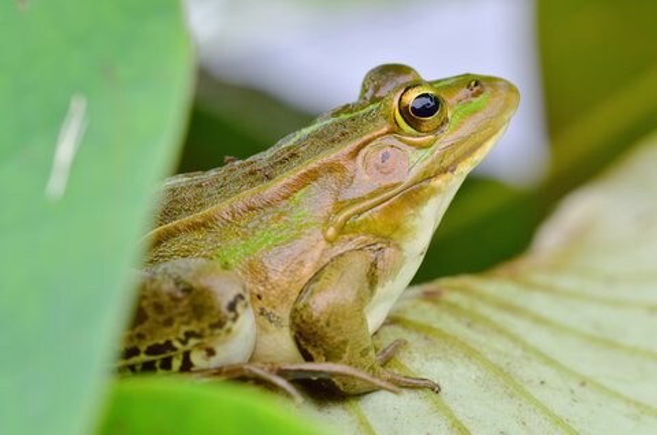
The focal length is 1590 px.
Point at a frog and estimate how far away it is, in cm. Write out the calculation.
Location: (314, 234)
Opposite edges: (127, 368), (511, 84)
Size in the image = √((511 - 127)² + (368 - 84)²) = 478 px
Actual size ≈ 6.2 cm
Distance from the camera = focal length × actual size / size in the image = 1590 × 6.2 / 478 = 20.6 cm
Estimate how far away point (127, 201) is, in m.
0.140
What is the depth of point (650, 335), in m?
0.223
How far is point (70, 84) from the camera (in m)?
0.148
